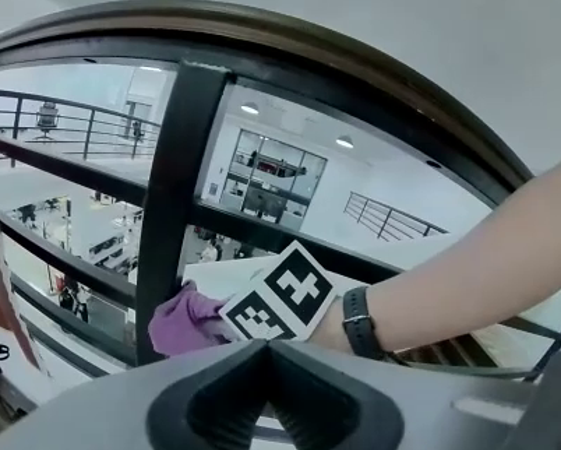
How much distance separates the camera from pixel (373, 153)?

679 centimetres

What depth would a depth sensor at the camera report for pixel (246, 168)?

764 centimetres

Depth to pixel (83, 151), please.

247 centimetres

Seen from the camera, which is farther off, pixel (409, 186) or pixel (163, 313)?

Pixel (409, 186)

From the camera, how far is pixel (197, 118)?

21 centimetres

So how far away from us is pixel (179, 83) in this picture?

20 centimetres

